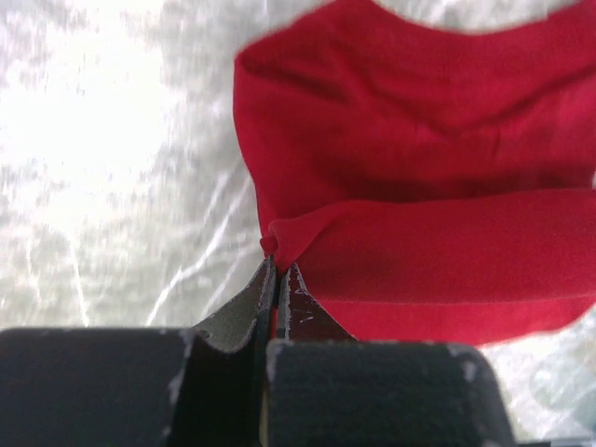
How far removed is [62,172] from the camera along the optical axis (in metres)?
0.183

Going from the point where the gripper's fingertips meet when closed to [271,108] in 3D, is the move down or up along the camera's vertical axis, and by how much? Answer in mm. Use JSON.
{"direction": "up", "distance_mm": 77}

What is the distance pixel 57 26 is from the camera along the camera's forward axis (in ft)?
0.503

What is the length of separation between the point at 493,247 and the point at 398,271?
41mm

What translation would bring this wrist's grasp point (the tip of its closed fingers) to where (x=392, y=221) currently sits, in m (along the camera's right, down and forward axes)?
(0.050, -0.020, 0.019)

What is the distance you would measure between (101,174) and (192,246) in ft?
0.208

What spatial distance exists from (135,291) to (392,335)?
171mm

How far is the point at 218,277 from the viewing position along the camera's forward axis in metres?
0.237

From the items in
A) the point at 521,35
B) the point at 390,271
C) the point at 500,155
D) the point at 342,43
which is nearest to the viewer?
the point at 390,271

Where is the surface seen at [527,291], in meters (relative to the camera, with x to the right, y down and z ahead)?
(0.101, 0.029, 0.158)

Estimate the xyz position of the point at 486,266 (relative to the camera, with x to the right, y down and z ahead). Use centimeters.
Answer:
(8.0, 1.7, 15.3)

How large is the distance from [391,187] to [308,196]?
0.052 meters

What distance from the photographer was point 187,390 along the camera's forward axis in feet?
0.118

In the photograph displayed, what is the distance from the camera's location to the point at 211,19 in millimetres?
164

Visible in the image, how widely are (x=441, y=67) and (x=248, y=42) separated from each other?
0.104 m

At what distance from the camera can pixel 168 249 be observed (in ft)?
0.716

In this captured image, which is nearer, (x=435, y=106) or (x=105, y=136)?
(x=105, y=136)

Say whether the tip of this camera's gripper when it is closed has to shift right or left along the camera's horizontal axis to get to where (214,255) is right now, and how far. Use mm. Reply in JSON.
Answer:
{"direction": "left", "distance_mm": 45}

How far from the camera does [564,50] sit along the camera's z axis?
0.205 metres

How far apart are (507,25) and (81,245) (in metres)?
0.265

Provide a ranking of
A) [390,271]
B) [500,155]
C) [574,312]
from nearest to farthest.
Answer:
[390,271], [500,155], [574,312]

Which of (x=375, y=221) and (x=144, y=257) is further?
(x=144, y=257)

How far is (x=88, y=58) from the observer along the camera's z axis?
16.1cm

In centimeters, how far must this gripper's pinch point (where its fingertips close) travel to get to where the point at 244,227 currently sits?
7.9

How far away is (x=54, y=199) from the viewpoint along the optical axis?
18.9 cm

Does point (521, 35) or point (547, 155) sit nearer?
point (521, 35)

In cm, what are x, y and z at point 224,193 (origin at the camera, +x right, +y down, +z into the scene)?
(-4.1, -1.9, 20.8)
